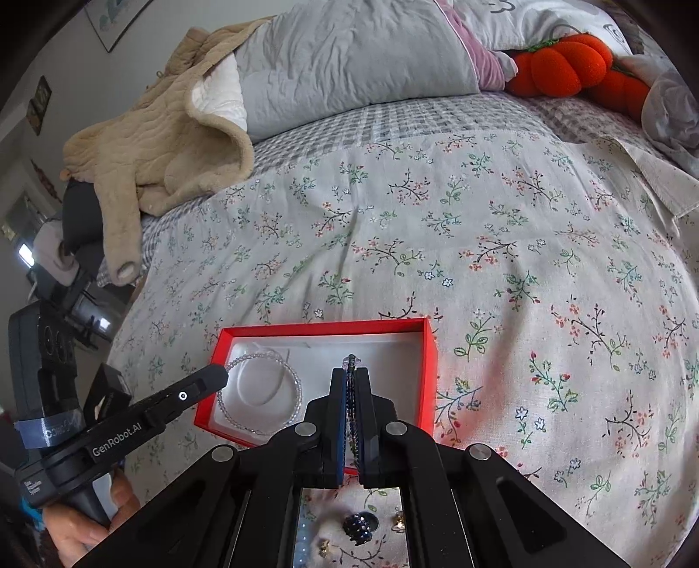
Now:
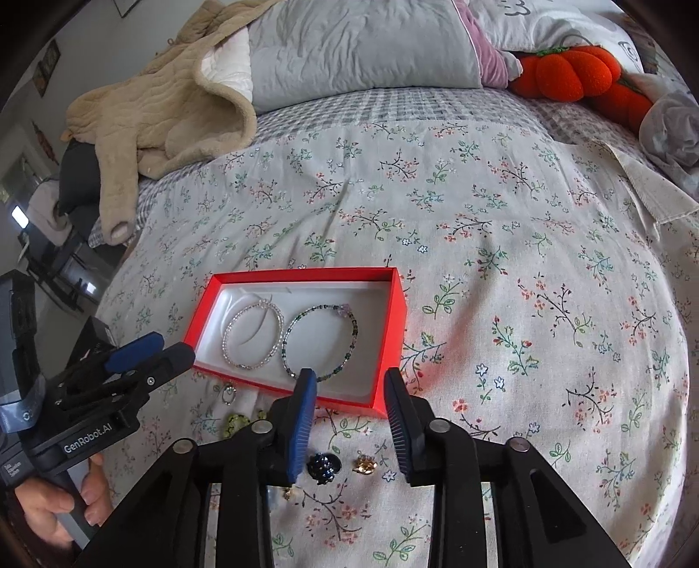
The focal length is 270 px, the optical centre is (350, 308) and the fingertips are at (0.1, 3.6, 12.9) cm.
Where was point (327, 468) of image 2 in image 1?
[364, 528]
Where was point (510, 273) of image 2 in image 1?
[543, 300]
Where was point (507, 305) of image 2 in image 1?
[543, 337]
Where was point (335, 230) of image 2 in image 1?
[350, 267]
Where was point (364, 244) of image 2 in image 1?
[383, 281]
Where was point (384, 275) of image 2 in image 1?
[414, 326]
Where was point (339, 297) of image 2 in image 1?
[364, 351]
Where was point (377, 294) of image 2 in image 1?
[407, 346]
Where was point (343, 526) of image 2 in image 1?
out of view
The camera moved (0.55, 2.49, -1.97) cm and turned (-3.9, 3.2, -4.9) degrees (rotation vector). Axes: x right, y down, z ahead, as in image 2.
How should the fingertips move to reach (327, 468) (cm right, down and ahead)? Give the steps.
Match in image 1: (364, 528)
Lens distortion: too large to triangulate
Depth ≈ 16.3 cm
Right of the camera ≈ -1.6 cm
Down from the camera ≈ 11.1 cm
Offset = (right, down, depth) - fingertips = (-1.6, 11.1, 16.3) - (0.1, 3.6, 12.9) = (-1.7, 7.5, 3.4) cm
Is that point where the fingertips would close? no
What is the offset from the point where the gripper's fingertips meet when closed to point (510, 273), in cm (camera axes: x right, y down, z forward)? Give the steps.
Match in image 1: (543, 300)
Lens distortion: too large to triangulate
Depth ≈ 20.6 cm
Right of the camera ≈ 14.1 cm
Down from the camera ≈ -3.1 cm
Offset = (right, down, depth) - fingertips = (14.1, -3.1, 20.6) - (0.1, 3.6, 12.9) = (14.0, -6.7, 7.7) cm
Is that point where the fingertips would close? no
